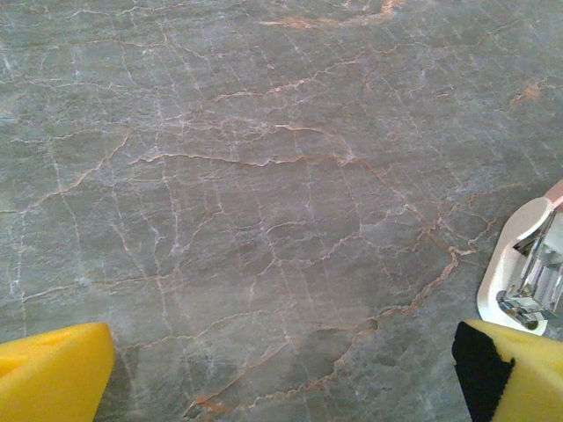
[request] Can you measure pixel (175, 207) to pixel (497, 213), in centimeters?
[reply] about 15.9 centimeters
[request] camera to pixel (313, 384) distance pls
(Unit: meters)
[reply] about 0.123 meters
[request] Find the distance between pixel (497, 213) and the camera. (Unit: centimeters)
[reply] about 17.7 centimeters
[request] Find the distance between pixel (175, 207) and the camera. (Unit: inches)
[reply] about 5.6 inches
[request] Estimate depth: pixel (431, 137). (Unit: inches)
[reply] about 7.6 inches
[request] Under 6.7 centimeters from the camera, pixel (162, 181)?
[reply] no
